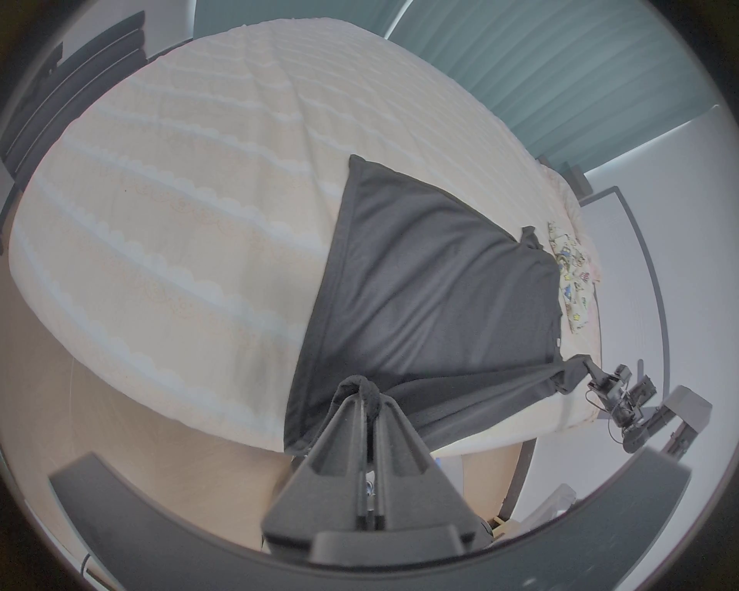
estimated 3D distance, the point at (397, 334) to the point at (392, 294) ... 4.0cm.
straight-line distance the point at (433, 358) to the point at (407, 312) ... 5.8cm.
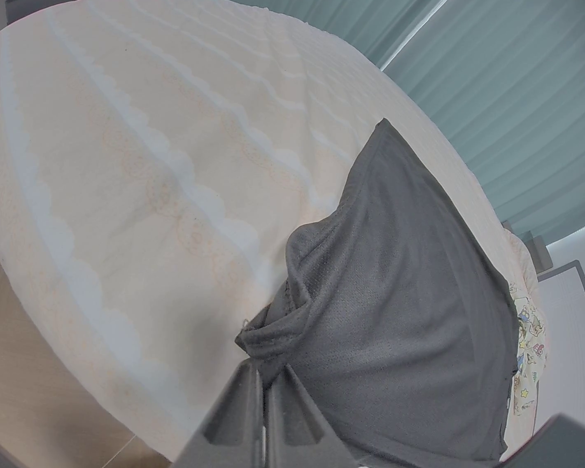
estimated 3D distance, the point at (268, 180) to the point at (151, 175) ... 7.6cm.
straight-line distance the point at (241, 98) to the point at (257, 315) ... 18.8cm.
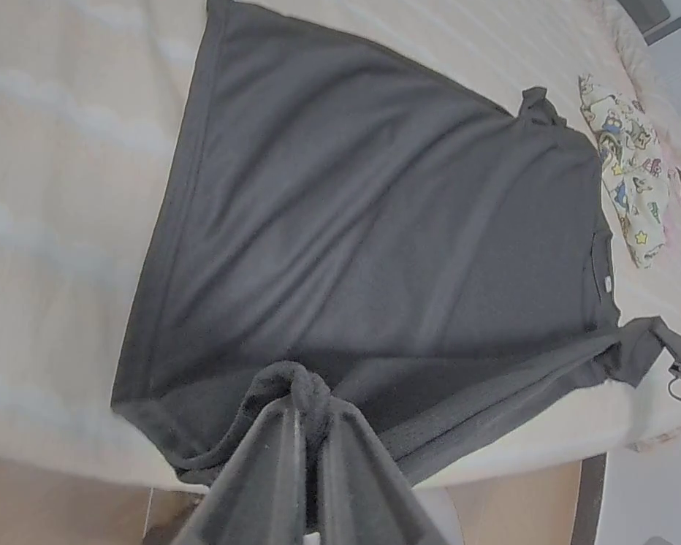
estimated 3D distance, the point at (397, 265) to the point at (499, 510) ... 100.4cm.
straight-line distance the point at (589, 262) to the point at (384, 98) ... 37.9cm.
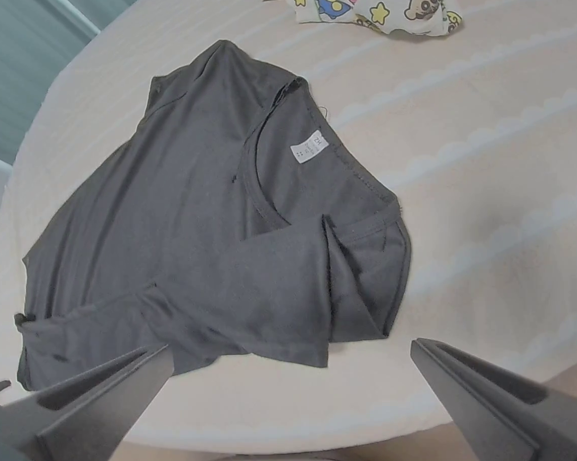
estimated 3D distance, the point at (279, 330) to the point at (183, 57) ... 45.4cm.
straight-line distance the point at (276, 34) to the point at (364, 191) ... 26.8cm.
